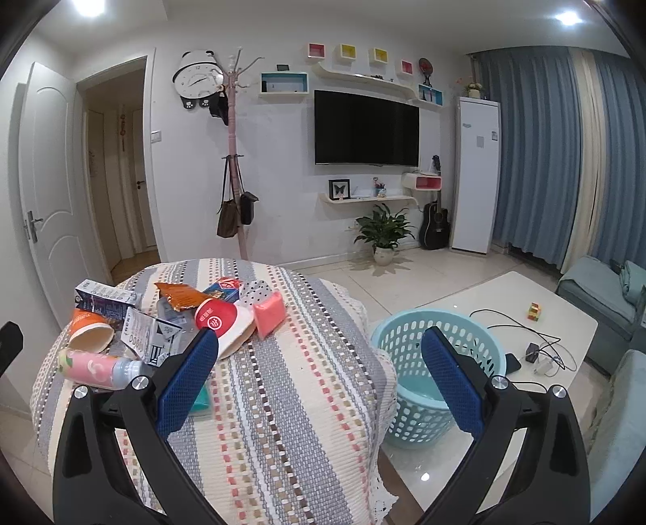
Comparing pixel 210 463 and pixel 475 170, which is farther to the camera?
pixel 475 170

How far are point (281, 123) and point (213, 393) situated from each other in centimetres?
188.5

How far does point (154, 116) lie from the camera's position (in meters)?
1.27

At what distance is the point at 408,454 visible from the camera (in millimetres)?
400

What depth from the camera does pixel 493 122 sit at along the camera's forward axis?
5.766 feet

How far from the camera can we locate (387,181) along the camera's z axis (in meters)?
2.19

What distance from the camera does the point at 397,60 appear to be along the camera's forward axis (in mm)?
1715

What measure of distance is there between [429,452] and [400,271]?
1.80m

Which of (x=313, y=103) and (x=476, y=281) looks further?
(x=476, y=281)

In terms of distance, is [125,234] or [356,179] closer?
[356,179]

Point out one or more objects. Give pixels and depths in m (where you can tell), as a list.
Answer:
- sofa (602, 291)
- plant (384, 230): 2.017 m
- white low table (505, 307): 0.883 m
- light blue basket (415, 383): 0.546 m
- coat rack (234, 174): 1.479 m

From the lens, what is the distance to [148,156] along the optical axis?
4.543 ft

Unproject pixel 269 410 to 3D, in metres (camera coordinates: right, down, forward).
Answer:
(-0.058, 0.156, 0.227)

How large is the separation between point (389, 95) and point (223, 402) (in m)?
2.44

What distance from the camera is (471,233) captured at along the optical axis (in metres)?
2.33

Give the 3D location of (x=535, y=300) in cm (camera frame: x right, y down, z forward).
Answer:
(104.1, 18.5, 88.4)

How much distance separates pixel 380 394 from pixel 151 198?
1.96 m

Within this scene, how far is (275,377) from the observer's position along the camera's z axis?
0.27 m
